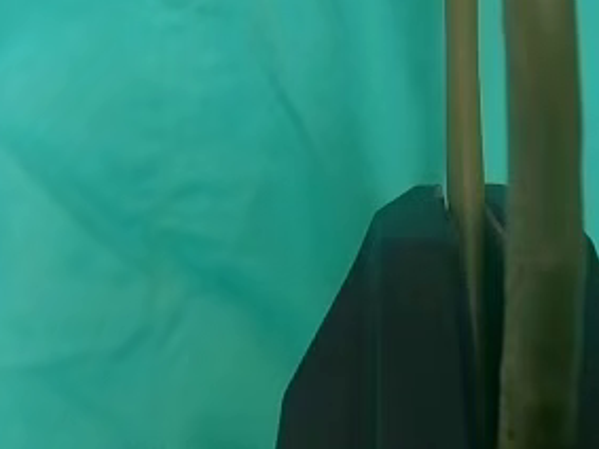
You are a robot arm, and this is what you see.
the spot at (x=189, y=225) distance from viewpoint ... 16.6 cm.
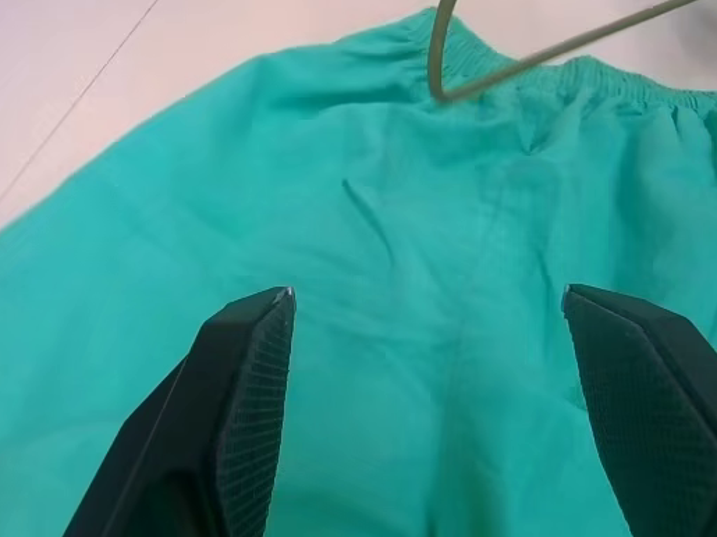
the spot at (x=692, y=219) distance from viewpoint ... 20.2 cm.
